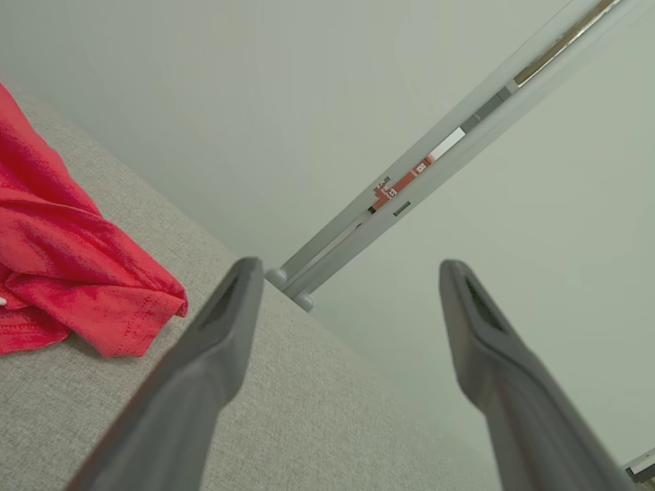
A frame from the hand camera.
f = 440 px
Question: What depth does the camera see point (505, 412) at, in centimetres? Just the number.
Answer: 7.0

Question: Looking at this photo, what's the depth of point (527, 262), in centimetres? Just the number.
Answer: 82.2

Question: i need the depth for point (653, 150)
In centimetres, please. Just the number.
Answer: 73.0

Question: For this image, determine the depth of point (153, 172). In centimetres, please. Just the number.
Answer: 74.4

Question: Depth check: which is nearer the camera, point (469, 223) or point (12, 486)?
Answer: point (12, 486)

